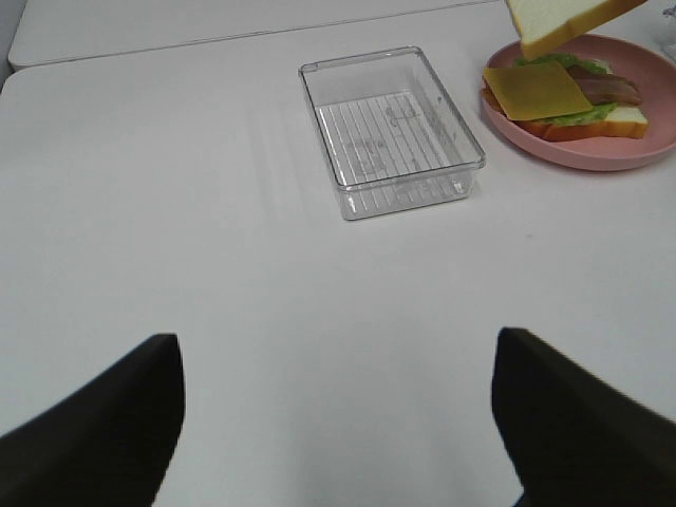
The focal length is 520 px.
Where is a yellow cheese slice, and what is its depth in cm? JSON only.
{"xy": [539, 90], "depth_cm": 52.8}
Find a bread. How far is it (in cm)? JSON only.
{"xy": [547, 23], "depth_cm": 43.0}
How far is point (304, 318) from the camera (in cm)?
40.7
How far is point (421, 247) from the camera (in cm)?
45.0
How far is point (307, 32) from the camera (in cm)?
68.4
